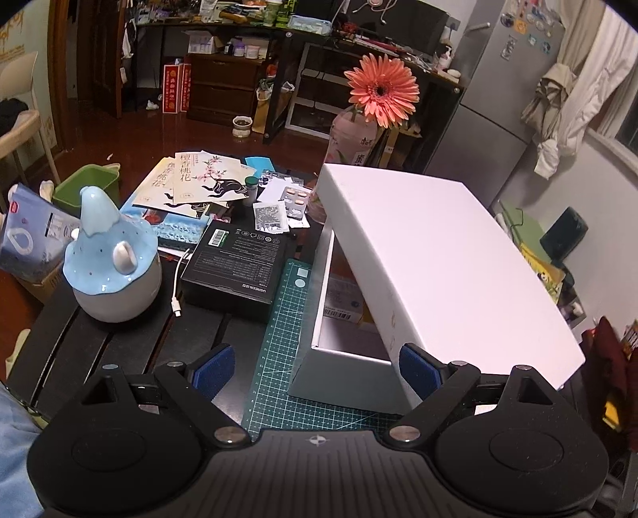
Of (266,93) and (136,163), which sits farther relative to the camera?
(266,93)

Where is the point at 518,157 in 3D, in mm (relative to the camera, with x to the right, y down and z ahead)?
(1175, -709, 1347)

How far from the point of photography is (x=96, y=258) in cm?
21.4

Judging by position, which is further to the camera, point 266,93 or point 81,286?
point 266,93

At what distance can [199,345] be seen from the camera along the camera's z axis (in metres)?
0.292

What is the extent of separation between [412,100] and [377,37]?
5.391 feet

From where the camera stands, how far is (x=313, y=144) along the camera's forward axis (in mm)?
1784

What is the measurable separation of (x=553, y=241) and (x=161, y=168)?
4.618ft

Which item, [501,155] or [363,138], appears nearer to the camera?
[363,138]

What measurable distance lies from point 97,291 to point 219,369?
0.639 feet

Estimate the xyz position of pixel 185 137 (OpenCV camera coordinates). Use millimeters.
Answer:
(-805, -857, 1525)

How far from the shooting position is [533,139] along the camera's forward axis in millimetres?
1177

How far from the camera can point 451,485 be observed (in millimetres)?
43

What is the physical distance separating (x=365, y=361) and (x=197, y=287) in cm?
19.0

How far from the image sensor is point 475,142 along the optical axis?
4.483 feet

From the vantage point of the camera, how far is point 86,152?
1248mm

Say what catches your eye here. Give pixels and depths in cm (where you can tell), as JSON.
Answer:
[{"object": "white lid", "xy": [439, 255]}, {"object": "coral daisy-like flower", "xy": [381, 90], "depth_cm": 30.9}, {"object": "flat black carton", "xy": [239, 267], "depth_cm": 31.5}, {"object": "green cutting mat", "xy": [279, 331], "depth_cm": 32.7}, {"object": "white box", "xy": [339, 371], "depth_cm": 22.1}, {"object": "glossy blue-and-white ceramic jar", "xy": [116, 263], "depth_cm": 22.2}]

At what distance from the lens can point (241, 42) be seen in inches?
52.30
